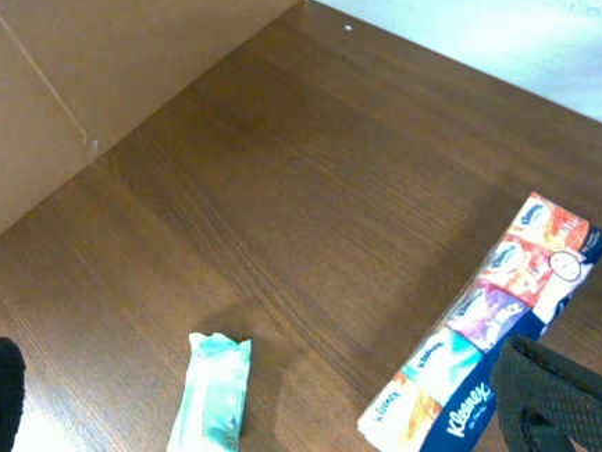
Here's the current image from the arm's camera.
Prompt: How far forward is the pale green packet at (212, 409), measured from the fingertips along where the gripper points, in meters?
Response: Roughly 0.194 meters.

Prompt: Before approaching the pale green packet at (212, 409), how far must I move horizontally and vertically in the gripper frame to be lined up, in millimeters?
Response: Go 54 millimeters to the left and 252 millimeters down.

